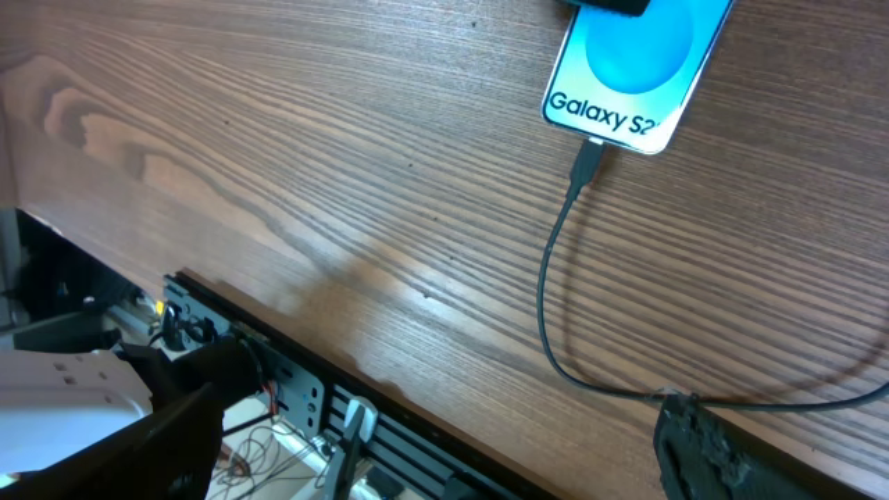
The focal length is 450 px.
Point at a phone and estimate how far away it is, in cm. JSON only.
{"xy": [631, 61], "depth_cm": 23.7}
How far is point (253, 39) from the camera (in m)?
0.374
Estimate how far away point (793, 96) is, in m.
0.215
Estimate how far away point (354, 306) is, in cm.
38.7
